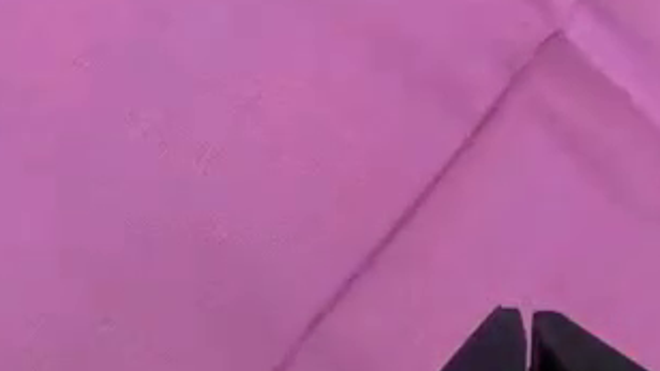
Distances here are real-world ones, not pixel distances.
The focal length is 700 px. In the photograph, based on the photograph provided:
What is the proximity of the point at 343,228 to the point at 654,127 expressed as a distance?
0.104 m

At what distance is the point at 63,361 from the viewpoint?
200mm

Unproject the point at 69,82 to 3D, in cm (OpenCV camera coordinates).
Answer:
(-6.7, -2.7, 20.2)

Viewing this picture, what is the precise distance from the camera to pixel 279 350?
20.3 centimetres

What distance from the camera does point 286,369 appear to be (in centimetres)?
20.2

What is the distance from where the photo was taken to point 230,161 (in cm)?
20.3

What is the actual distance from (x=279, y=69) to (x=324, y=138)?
0.075ft

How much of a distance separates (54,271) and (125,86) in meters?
0.052

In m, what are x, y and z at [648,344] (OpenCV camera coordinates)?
(0.102, 0.051, 0.207)

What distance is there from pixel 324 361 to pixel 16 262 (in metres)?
0.085

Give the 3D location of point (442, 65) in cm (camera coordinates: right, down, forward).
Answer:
(3.4, -3.6, 20.6)

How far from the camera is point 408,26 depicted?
0.676ft

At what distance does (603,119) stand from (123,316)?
15.2cm

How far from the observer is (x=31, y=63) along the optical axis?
201 millimetres

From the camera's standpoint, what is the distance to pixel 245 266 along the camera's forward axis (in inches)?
7.99

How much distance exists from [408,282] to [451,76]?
0.063 m

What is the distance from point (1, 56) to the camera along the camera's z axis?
0.201 m

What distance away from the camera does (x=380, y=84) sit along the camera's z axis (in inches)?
8.07
